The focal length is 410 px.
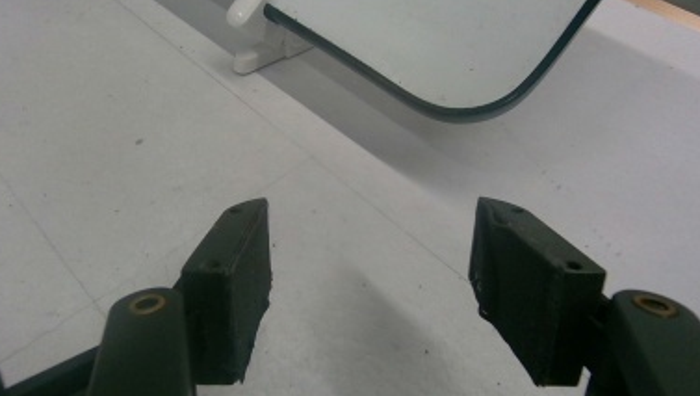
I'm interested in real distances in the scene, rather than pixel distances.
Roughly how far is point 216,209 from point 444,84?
9.5 cm

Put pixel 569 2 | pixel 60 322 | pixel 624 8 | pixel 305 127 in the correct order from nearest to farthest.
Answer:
pixel 60 322 < pixel 569 2 < pixel 305 127 < pixel 624 8

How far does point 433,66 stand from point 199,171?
0.320ft

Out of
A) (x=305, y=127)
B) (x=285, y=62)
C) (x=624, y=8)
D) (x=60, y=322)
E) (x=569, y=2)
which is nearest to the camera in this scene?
(x=60, y=322)

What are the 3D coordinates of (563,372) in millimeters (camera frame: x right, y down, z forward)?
(38, 31, 73)

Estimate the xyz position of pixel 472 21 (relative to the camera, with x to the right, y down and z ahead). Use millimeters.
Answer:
(45, -64, 150)

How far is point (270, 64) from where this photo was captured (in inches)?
7.84

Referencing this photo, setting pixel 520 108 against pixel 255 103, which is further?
pixel 520 108

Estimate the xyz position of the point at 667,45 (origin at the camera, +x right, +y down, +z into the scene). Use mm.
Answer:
(212, -102, 278)

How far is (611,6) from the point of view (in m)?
0.303

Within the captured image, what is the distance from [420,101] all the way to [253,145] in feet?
0.228

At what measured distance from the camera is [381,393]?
11.7 centimetres

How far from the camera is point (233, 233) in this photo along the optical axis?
0.262ft

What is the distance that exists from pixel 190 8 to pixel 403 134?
140 mm

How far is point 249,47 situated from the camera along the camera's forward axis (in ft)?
0.634

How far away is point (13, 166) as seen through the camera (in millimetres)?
143

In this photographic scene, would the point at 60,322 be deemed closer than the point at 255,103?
Yes

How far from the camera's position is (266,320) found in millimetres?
124

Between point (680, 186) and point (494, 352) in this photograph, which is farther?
point (680, 186)

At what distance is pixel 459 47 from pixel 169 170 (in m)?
0.118

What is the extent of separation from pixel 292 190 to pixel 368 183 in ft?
0.102

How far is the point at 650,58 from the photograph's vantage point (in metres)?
0.264

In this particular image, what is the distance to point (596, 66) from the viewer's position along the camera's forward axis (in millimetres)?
248
